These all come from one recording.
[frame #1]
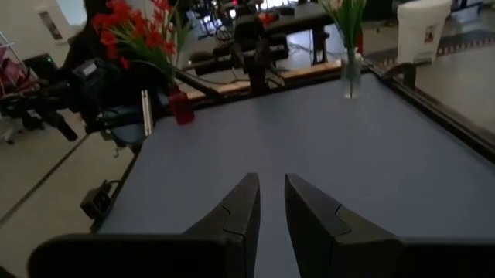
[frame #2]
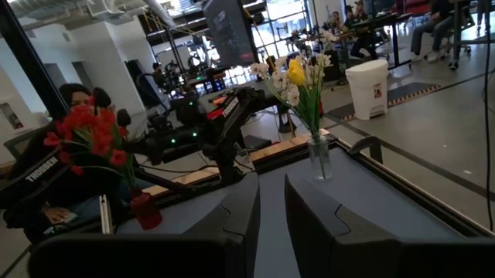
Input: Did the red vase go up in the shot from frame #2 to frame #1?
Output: Yes.
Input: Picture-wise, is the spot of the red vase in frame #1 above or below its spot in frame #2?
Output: Above.
